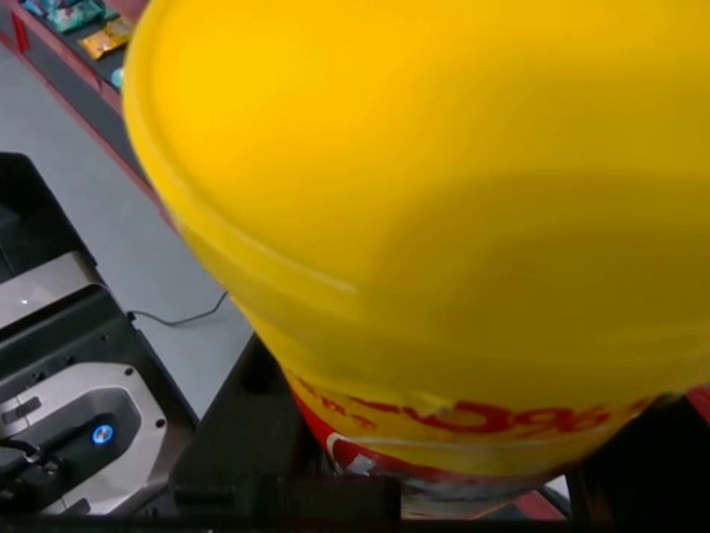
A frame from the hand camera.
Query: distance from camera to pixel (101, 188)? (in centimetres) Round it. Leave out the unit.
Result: 169
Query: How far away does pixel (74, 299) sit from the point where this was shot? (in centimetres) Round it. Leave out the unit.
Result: 48
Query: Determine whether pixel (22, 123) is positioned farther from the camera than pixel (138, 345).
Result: yep
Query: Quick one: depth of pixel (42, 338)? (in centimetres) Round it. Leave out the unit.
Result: 46
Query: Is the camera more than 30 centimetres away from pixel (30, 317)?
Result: yep
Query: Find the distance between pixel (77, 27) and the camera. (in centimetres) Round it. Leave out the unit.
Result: 131
